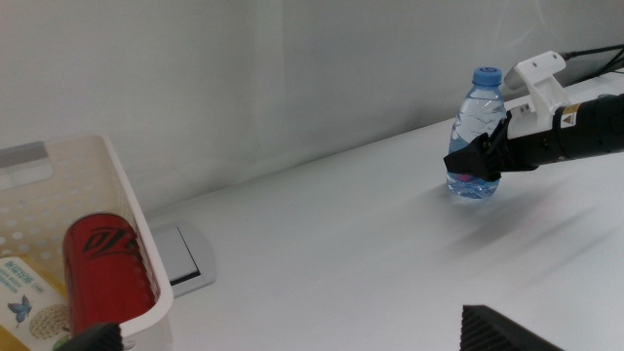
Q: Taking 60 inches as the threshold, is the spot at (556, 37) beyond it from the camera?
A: no
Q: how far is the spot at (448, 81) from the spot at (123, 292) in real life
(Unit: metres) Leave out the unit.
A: 0.592
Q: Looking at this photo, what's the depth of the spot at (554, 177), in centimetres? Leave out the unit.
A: 51.7
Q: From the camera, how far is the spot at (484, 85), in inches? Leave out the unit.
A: 18.6
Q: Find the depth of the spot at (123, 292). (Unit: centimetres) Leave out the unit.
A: 30.0
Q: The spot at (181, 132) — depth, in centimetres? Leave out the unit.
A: 50.7
